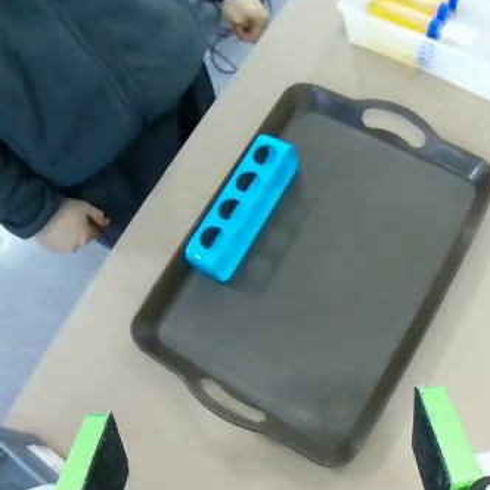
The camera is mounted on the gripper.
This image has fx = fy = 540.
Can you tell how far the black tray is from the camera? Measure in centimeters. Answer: Roughly 57.7cm.
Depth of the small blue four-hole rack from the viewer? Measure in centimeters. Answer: The depth is 58.4cm.
